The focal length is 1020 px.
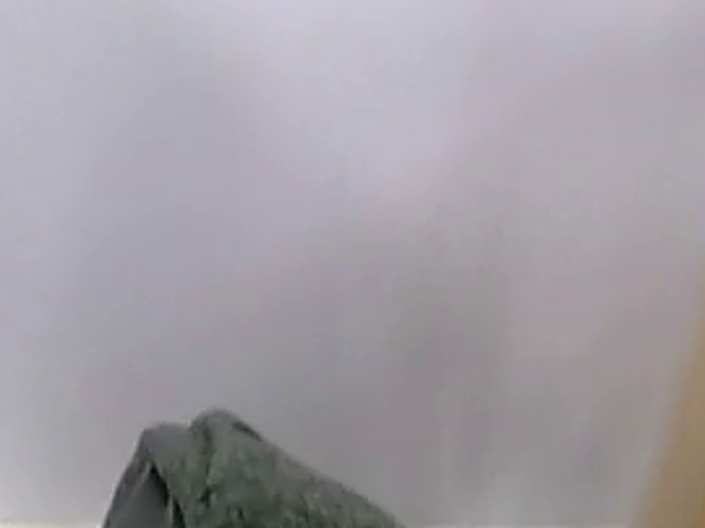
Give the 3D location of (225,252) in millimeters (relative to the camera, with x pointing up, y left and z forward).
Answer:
(7, 74, 591)

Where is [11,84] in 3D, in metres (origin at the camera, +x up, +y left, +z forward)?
(0.093, 0.177, 0.517)

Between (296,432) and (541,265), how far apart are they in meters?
0.212

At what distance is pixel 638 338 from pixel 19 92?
0.384 metres

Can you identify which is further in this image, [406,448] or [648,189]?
[406,448]

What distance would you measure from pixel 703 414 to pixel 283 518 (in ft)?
0.734

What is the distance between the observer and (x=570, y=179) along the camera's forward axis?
55.6cm

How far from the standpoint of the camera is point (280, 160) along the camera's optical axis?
1.800 ft

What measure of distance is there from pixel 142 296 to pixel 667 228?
11.85 inches

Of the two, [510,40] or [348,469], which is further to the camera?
[348,469]

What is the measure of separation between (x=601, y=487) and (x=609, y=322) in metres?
0.167

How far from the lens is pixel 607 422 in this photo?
68.6 centimetres

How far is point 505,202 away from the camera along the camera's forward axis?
56.5cm

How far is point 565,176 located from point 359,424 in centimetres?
23.3

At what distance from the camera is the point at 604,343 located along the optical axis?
2.087 ft

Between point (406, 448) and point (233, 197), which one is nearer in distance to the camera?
point (233, 197)

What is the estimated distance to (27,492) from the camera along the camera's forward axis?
0.752 m

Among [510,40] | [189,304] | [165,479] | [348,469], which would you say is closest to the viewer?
[165,479]

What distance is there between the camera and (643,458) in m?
0.711

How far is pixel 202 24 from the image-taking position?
0.497 meters

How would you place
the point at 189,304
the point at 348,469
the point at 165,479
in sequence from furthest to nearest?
the point at 348,469
the point at 189,304
the point at 165,479

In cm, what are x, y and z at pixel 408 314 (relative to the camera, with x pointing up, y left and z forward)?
(-3.1, -3.2, 62.2)

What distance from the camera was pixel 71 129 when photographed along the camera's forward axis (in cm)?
53.4
